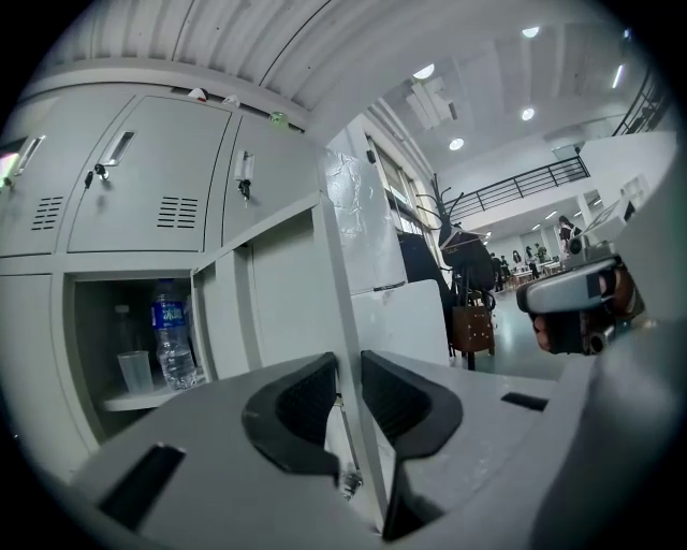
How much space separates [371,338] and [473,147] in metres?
6.116

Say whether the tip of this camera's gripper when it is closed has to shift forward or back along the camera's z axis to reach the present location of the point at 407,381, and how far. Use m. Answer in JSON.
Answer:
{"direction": "back", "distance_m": 0.043}

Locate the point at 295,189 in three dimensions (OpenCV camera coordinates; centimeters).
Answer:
(-13.1, -22.3, 39.5)

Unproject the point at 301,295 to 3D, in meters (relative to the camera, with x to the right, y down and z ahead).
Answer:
(-0.036, 0.019, 0.130)

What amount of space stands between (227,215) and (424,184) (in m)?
6.298

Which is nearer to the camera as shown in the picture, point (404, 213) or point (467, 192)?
point (404, 213)

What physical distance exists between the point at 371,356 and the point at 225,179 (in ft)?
1.317

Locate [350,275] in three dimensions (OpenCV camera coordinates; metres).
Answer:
(0.016, 0.007, 0.479)

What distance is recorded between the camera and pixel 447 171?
14.997ft

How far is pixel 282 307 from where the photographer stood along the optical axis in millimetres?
138

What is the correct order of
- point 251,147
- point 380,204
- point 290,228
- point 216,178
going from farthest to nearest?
point 380,204, point 251,147, point 216,178, point 290,228

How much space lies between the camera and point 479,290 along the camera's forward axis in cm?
83.2

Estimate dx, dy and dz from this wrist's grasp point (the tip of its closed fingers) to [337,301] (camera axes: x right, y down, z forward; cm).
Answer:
(-1.3, -3.3, 0.5)

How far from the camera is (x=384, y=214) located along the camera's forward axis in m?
0.760

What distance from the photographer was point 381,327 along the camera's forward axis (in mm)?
353

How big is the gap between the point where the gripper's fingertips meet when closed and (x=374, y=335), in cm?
27.5

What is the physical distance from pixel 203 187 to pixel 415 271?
110.8cm

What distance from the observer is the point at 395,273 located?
69.4 cm

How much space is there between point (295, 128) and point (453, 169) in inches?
227.78

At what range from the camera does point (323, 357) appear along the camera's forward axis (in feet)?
0.329

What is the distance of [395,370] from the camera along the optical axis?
81mm

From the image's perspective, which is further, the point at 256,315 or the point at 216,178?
the point at 216,178

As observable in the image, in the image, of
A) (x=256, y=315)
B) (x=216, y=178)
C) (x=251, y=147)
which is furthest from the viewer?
(x=251, y=147)

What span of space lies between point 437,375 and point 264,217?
1.234 feet

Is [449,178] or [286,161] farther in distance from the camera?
[449,178]

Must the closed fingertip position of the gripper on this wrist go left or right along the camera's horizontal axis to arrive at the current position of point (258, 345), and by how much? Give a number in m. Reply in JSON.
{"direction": "left", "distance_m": 0.099}

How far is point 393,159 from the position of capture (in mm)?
3921
